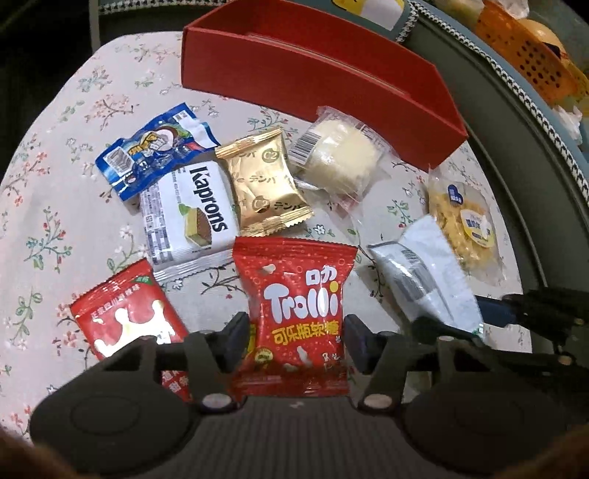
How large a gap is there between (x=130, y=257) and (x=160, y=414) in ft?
0.45

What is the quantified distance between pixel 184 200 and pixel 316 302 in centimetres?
10.4

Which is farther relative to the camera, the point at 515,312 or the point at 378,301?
the point at 378,301

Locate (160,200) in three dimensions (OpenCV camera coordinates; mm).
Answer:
(-88, -36, 159)

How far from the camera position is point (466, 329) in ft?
0.51

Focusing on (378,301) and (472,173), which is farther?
(472,173)

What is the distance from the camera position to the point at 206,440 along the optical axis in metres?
0.05

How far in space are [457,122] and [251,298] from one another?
0.876 ft

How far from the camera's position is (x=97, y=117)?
0.595ft

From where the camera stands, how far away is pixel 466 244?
0.21 meters

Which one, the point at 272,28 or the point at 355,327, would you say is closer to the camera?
the point at 355,327

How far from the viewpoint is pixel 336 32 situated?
0.929 feet

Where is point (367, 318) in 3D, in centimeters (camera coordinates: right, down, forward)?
(5.1, 4.5, 19.2)

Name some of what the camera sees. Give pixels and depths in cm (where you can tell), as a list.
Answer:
- blue packet (155, 155): 16.8 cm
- gold packet (261, 188): 18.3 cm
- orange basket (523, 55)
- red Trolli gummy packet (298, 313): 15.0 cm

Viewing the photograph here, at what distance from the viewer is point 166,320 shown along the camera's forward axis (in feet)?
0.47

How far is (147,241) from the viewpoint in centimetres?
14.8

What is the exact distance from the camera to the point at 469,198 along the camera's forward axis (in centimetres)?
23.2

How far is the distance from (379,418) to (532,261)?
1.559ft
